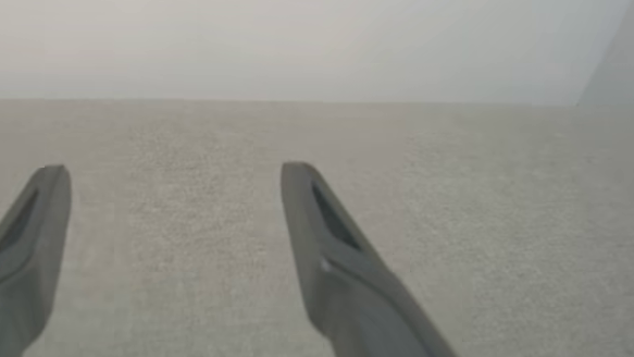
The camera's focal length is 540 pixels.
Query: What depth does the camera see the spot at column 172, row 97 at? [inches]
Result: Maybe 23.9 in.
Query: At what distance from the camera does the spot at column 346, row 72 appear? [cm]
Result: The depth is 67.6 cm.
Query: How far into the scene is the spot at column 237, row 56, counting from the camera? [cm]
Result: Roughly 60.8 cm from the viewpoint.
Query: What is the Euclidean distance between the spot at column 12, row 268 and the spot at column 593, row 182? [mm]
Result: 426 mm or so.
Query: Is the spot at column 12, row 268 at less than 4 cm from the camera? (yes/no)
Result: no
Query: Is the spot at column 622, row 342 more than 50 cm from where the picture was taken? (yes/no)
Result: no
